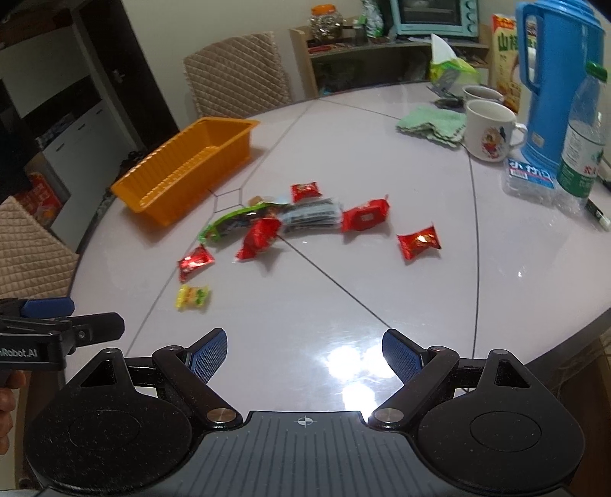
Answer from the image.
The camera is separated from the surface at column 67, row 213 by 170.8 cm.
The real-world distance between the surface at column 166, row 103 and the surface at column 251, row 255 is approximately 144.5 cm.
Relative to the camera, the surface at column 223, row 145 sits at a depth of 44.8 cm.
